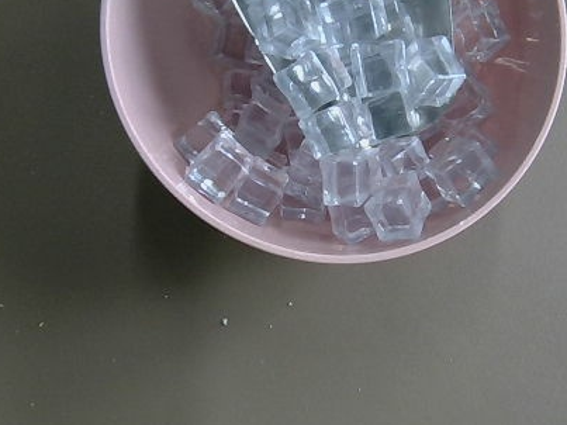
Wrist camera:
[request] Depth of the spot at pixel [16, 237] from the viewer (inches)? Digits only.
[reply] 14.5
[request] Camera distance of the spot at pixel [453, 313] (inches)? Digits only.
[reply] 14.2
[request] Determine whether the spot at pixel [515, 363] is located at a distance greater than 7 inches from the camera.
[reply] yes
